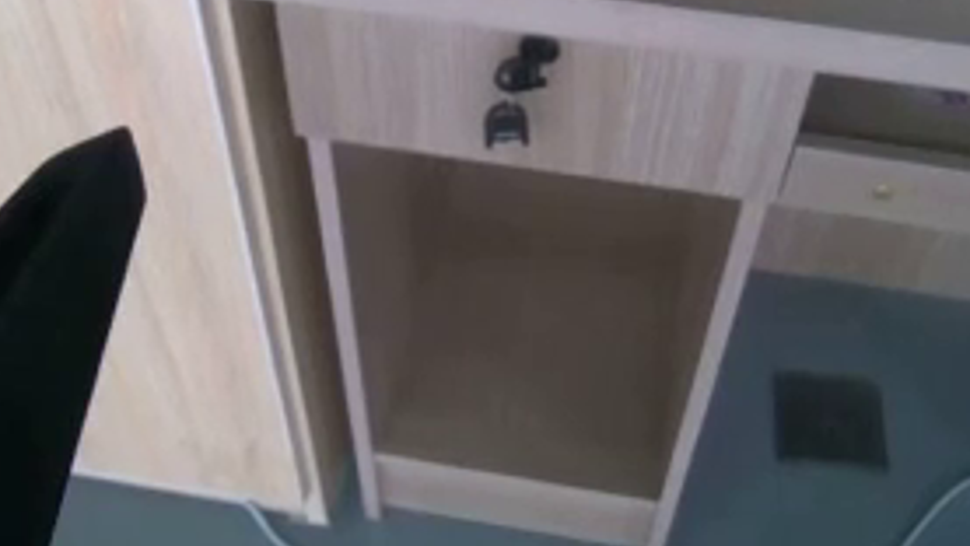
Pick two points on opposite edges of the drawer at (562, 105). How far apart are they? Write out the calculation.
Physical size ≈ 26.4 cm
Edges: (288, 67), (794, 137)
Apparent size = sqrt((794 - 288)^2 + (137 - 67)^2) = 511 px
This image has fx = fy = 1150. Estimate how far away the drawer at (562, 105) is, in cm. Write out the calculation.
Depth = focal length * physical size / apparent size = 1150 * 26.4 / 511 = 59.4 cm
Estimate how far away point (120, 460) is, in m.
0.92
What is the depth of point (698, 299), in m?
0.79
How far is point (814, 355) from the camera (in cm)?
110.0
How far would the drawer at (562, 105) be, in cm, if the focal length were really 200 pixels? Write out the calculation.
Depth = focal length * physical size / apparent size = 200 * 26.4 / 511 = 10.3 cm
